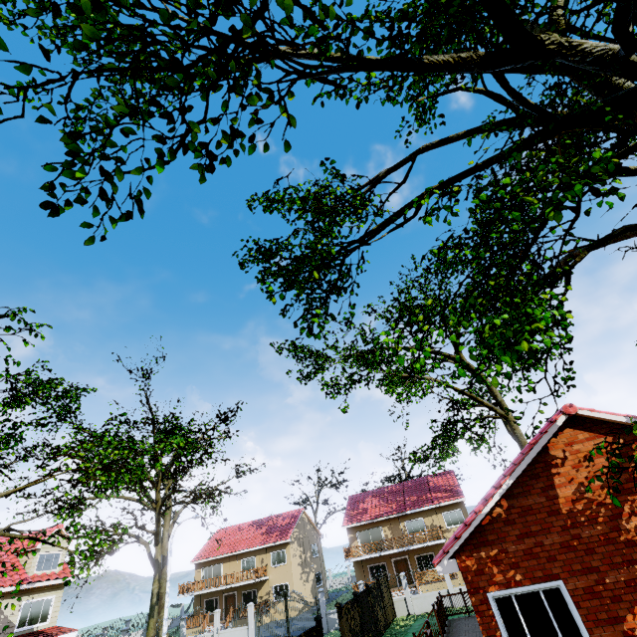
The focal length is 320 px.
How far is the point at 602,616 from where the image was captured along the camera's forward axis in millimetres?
8117

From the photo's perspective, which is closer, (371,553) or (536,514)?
(536,514)

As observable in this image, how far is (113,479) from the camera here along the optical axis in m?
7.80

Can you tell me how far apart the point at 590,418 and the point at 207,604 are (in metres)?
45.6

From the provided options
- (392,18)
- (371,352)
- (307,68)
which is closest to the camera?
(307,68)

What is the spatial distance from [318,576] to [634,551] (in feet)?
141

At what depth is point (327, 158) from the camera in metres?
4.83

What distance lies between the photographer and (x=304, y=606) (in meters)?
35.2

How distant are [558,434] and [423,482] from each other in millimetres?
32890

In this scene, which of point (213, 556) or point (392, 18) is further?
point (213, 556)

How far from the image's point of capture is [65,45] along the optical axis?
34.7ft

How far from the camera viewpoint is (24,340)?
7.11 meters

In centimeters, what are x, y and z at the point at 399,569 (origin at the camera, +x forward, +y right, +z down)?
(3225, 821, 2545)

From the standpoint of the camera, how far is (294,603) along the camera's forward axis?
3394 centimetres

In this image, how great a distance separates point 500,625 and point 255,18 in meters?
13.4

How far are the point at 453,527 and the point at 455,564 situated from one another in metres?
28.5

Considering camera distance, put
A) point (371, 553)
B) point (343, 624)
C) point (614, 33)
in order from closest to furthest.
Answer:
point (614, 33) → point (343, 624) → point (371, 553)

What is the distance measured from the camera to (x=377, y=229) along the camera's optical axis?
7402 mm

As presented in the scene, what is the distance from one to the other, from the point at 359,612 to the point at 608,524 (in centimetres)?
1424

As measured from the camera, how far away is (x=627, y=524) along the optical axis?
8766 mm

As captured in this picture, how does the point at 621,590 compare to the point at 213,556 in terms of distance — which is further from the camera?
the point at 213,556

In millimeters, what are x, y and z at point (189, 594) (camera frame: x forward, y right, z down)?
(35312, -14291, 30623)

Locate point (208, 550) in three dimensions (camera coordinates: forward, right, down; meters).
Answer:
(40.38, -13.94, 29.46)
